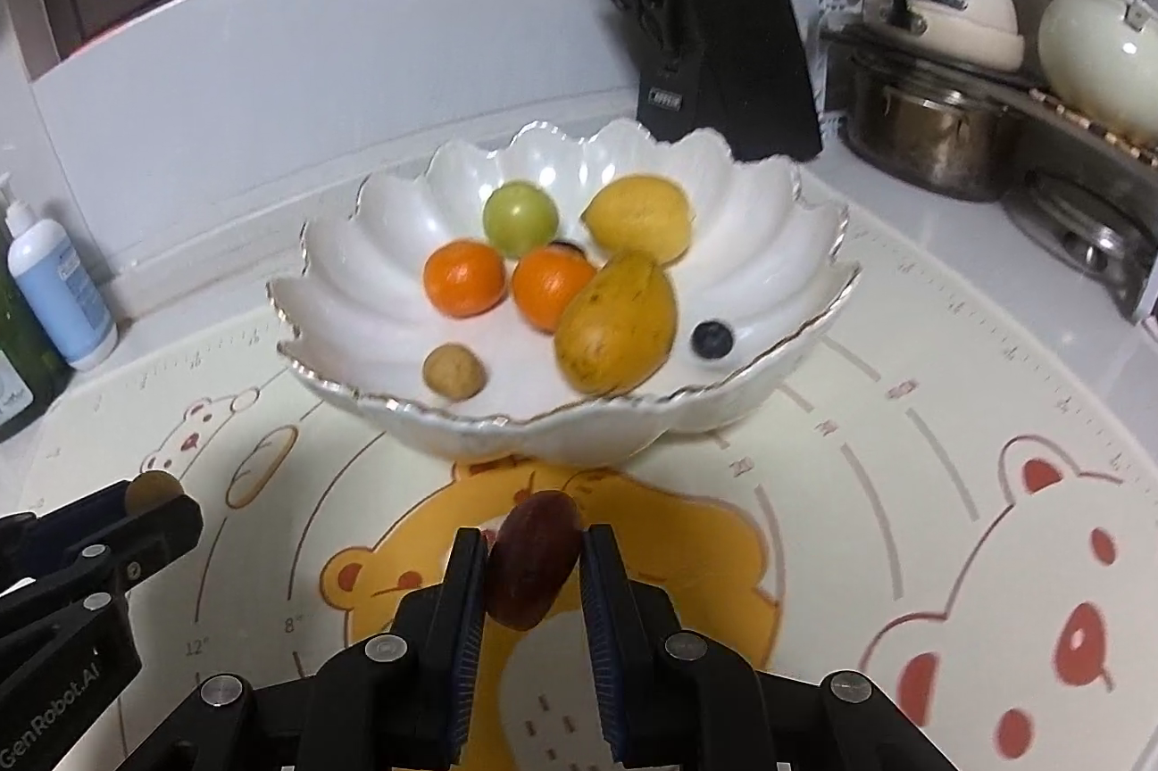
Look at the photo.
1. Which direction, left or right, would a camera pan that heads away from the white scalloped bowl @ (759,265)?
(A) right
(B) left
(B)
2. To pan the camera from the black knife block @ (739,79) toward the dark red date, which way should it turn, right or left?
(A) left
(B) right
(A)
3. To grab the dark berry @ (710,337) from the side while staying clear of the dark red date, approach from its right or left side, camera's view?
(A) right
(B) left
(A)
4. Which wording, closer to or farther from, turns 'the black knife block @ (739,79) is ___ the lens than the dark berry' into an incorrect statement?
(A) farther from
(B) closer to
(B)
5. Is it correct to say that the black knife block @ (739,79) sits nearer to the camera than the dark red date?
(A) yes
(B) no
(B)
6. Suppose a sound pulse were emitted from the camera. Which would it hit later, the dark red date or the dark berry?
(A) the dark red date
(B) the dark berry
(B)
